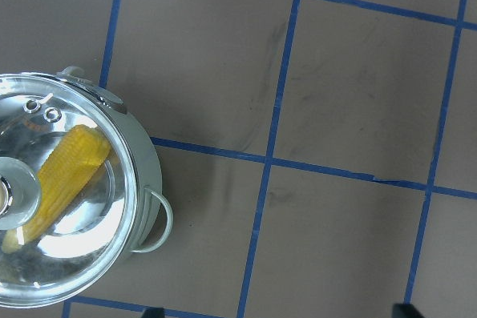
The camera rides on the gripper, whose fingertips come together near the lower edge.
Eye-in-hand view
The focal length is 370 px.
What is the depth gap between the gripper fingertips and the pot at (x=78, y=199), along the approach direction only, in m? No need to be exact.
0.28 m
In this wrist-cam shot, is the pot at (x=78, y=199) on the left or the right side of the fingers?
Left
